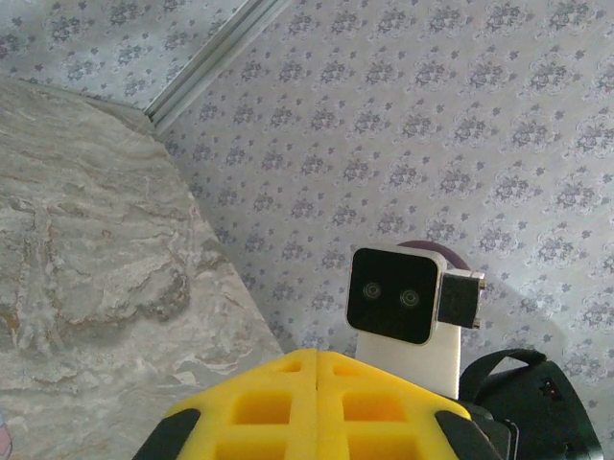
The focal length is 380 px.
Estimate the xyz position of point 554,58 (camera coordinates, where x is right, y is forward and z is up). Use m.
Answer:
(0.366, 0.562, 0.260)

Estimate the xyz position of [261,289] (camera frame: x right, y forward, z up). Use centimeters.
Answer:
(-10.5, 79.1, -12.5)

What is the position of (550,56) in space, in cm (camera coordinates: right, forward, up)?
(36.1, 56.3, 26.4)

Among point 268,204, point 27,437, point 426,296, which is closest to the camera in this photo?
point 426,296

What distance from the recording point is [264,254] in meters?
0.782

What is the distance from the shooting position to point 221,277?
2.262 ft

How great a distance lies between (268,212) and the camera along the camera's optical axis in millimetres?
770

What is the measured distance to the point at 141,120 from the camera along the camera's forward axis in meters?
0.760

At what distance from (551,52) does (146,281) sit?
2.281 feet

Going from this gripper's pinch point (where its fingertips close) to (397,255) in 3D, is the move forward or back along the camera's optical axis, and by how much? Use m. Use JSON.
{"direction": "forward", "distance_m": 0.081}

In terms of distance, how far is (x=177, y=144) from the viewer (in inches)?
33.22

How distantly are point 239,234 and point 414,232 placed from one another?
0.363 meters

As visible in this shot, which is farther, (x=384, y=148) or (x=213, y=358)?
(x=384, y=148)

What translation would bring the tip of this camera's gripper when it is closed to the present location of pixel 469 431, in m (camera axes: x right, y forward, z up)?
(0.023, -0.036, 0.004)

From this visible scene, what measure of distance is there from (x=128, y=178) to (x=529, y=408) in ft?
2.091

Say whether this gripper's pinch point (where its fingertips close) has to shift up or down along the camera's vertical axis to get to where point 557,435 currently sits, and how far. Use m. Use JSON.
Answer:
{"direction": "down", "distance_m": 0.074}

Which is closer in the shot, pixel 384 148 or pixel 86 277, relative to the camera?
pixel 86 277

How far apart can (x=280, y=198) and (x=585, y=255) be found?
0.526 m

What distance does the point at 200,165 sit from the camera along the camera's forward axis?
2.702 ft

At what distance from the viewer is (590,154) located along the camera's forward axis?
1.821 feet

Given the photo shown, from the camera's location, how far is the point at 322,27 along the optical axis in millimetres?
694

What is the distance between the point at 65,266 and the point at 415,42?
628mm

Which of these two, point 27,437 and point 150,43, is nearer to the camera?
point 27,437

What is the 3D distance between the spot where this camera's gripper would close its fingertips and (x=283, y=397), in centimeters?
2.4

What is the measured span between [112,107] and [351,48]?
46.1 cm

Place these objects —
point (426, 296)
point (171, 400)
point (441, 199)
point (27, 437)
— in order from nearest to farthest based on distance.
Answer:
point (426, 296) → point (27, 437) → point (171, 400) → point (441, 199)

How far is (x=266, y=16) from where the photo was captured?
727 mm
